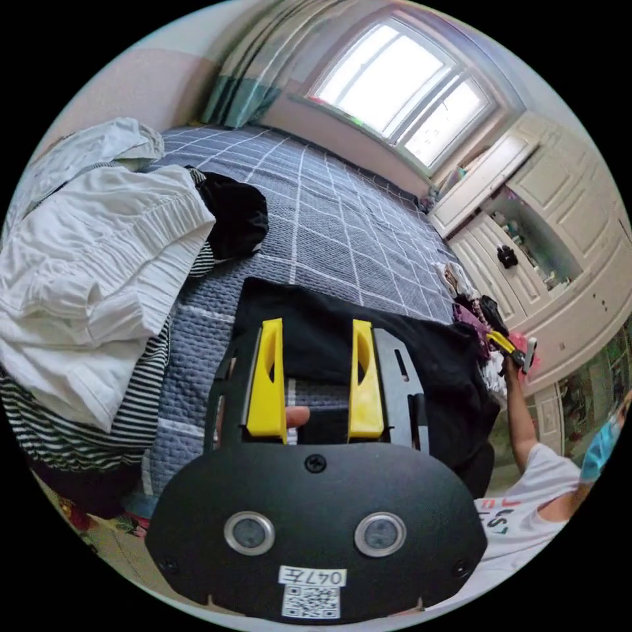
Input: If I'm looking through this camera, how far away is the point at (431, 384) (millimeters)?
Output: 403mm.
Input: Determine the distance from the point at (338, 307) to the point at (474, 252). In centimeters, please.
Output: 162.2cm.
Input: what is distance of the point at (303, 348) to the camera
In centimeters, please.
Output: 29.5cm.
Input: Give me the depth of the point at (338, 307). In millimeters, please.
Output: 380mm.
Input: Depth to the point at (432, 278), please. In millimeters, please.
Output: 829mm.
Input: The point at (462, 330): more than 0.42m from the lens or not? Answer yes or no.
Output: Yes.
